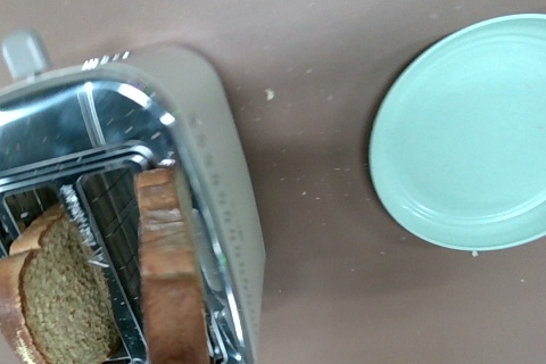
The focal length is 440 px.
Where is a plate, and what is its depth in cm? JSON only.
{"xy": [471, 150], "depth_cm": 38.3}
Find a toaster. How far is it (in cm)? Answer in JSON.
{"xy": [66, 134], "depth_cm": 23.9}
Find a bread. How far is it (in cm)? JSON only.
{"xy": [51, 294], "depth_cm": 26.6}
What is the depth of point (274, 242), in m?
0.456
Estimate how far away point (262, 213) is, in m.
0.444
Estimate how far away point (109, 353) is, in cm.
31.2
